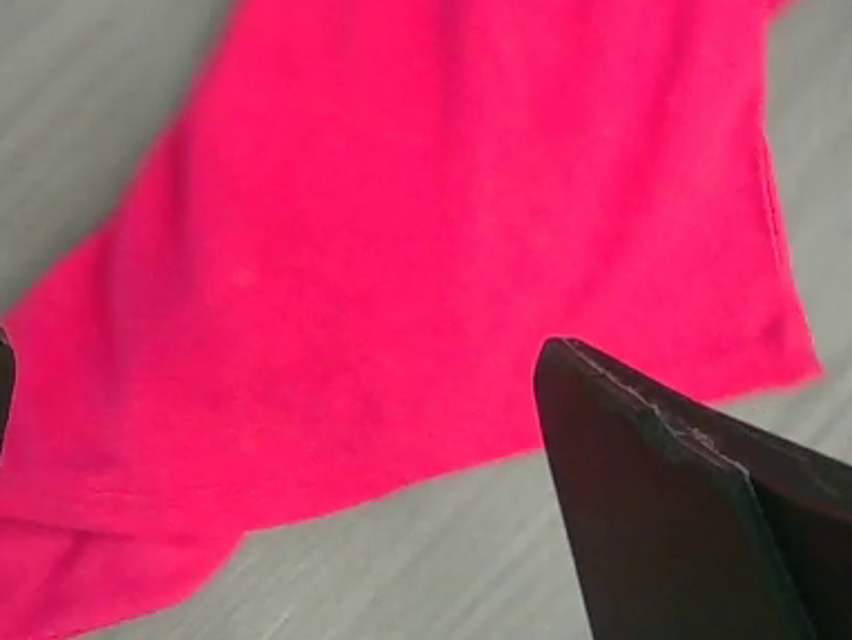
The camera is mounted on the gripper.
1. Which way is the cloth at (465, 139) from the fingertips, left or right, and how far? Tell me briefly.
Just about 2.5 inches right.
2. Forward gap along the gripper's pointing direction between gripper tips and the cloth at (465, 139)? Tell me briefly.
The cloth at (465, 139): 5.8 inches.
